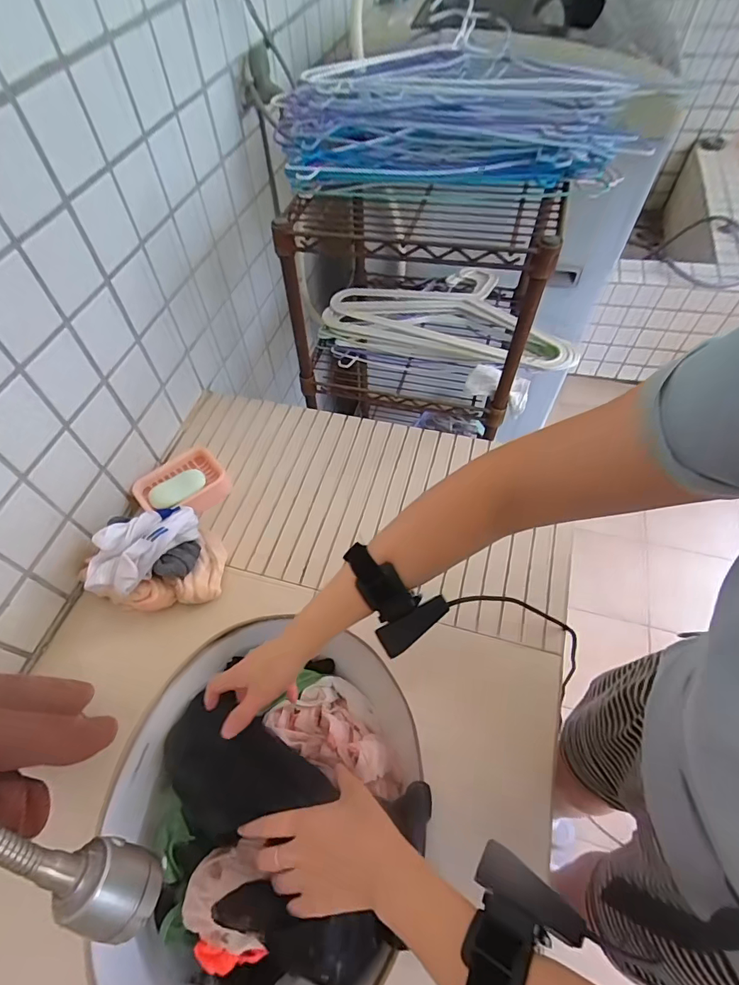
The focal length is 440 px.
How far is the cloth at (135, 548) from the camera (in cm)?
52.1
